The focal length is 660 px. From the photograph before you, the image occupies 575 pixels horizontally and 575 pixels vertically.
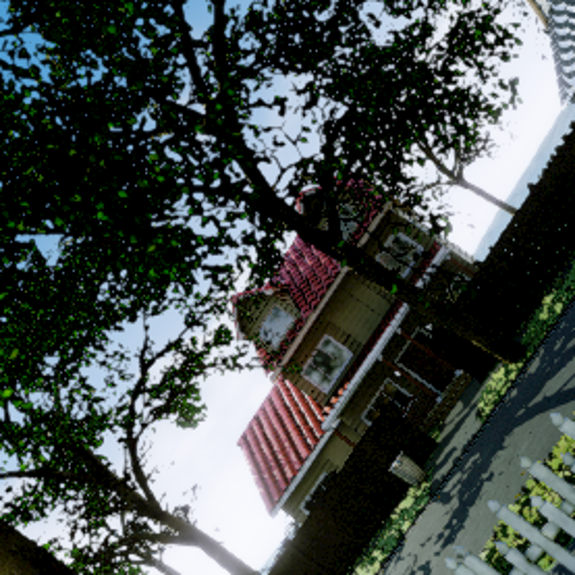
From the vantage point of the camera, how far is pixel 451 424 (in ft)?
67.5

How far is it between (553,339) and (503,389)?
2.55 metres

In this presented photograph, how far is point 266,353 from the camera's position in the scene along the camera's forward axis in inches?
1019

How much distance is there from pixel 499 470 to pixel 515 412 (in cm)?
211

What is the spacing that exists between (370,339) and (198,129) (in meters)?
16.0

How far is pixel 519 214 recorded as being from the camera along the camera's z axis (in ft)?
63.6

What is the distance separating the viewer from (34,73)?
29.0 feet

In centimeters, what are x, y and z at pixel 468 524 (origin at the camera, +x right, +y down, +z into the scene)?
(303, 386, 1083)

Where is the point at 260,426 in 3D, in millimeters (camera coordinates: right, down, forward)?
(-1010, 6331, 31357)

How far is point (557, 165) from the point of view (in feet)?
62.2

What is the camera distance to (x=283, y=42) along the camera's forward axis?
17854 mm

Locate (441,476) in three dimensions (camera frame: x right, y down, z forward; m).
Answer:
(3.99, 4.75, 16.75)

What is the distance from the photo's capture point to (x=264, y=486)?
95.9 ft

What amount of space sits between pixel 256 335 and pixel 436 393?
730 centimetres

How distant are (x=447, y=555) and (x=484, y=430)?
479cm

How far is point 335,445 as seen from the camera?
27.8 meters

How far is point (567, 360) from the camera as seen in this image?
11342 millimetres
